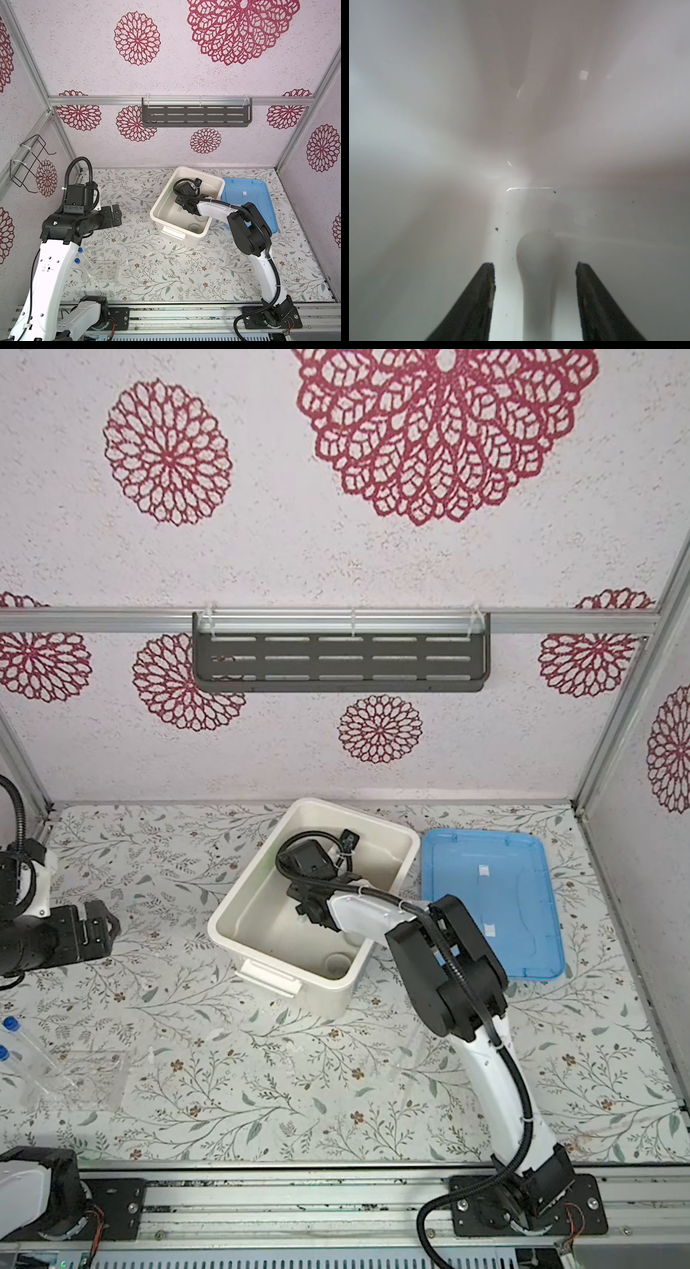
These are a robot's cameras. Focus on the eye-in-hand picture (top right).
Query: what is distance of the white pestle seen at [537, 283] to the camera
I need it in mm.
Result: About 122 mm.
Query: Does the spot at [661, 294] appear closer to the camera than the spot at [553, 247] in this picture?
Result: Yes.
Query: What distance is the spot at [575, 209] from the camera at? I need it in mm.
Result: Roughly 121 mm.
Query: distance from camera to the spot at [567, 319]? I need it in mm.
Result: Around 111 mm.
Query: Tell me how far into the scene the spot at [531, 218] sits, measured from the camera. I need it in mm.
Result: I'd estimate 133 mm.
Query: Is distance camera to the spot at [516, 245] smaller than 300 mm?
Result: Yes.
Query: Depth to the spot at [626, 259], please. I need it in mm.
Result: About 103 mm.
